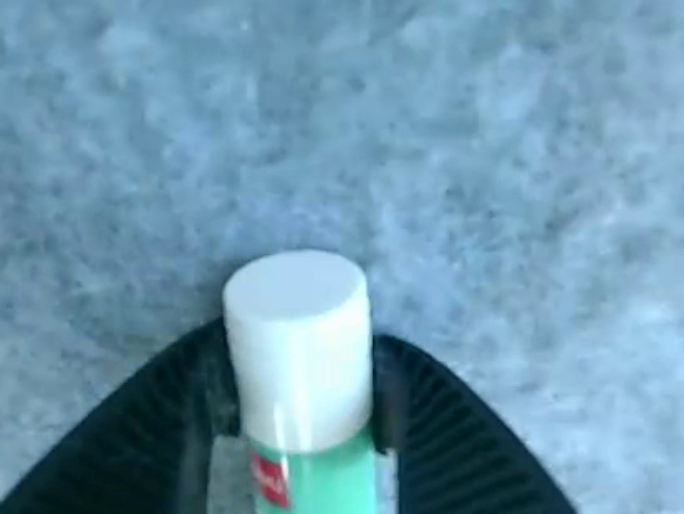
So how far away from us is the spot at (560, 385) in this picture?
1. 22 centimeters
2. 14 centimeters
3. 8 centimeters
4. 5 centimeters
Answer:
2
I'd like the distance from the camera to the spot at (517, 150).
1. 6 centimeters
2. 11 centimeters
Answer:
2
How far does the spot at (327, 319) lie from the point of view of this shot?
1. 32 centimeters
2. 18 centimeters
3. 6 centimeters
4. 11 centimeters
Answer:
4
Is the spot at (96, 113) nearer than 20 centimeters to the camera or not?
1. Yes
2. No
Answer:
1
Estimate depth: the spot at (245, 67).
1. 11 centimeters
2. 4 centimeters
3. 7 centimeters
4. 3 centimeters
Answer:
1
